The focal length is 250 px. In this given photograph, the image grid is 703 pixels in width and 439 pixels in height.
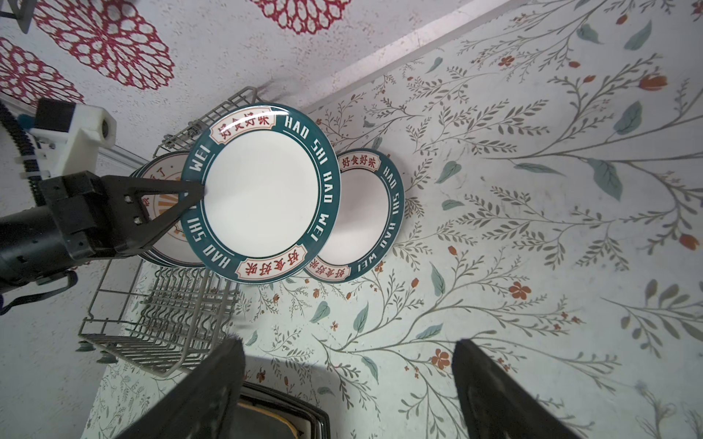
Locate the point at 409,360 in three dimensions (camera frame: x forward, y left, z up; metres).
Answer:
(0.241, -0.059, -0.136)

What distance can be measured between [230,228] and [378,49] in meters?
0.373

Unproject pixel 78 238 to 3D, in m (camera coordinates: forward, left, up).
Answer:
(0.196, 0.217, -0.019)

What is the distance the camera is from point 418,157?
315 millimetres

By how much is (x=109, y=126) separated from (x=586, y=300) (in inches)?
18.46

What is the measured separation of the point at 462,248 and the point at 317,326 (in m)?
0.196

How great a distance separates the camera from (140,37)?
1.426ft

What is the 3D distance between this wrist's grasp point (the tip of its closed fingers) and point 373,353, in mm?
192

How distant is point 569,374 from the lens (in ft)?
0.593

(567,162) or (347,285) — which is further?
(347,285)

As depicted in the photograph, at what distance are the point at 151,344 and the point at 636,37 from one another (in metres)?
0.805

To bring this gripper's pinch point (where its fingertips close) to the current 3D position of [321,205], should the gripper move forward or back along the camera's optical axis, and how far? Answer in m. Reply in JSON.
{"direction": "forward", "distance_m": 0.162}

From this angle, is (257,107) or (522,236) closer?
(522,236)

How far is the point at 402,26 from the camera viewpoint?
1.293 feet

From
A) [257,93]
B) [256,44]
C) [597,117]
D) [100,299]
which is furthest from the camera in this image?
[100,299]

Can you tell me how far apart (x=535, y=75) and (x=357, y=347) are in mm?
343

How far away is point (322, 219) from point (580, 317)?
0.225 meters

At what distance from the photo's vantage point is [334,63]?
0.458m

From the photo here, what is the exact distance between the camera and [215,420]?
0.079 m

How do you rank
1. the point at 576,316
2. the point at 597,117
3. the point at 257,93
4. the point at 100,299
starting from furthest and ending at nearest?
the point at 100,299, the point at 257,93, the point at 597,117, the point at 576,316

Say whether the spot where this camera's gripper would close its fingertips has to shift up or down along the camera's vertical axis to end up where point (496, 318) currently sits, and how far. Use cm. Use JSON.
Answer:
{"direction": "down", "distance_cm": 3.6}

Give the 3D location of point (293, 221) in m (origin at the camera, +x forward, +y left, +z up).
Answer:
(0.265, 0.060, -0.008)

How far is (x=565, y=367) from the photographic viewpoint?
18.3 centimetres

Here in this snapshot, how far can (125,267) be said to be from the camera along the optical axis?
28.39 inches

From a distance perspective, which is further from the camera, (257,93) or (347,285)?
(257,93)

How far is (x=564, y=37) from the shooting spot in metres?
0.266

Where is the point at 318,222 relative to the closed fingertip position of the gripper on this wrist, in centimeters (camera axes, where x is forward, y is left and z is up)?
(15.9, 3.1, 4.1)
